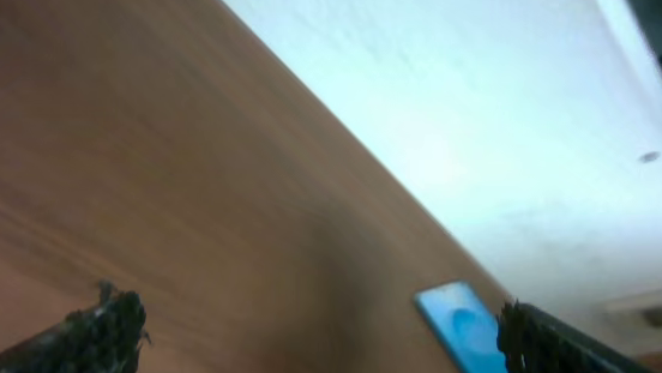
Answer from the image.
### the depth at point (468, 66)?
21.2 inches

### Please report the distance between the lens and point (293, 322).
15.4 inches

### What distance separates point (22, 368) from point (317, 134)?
20.0 inches

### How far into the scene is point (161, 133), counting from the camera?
14.7 inches

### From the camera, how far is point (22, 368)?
2.5 inches

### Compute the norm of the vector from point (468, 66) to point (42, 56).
19.1 inches

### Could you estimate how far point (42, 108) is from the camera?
11.9 inches

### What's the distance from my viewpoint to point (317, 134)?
22.0 inches

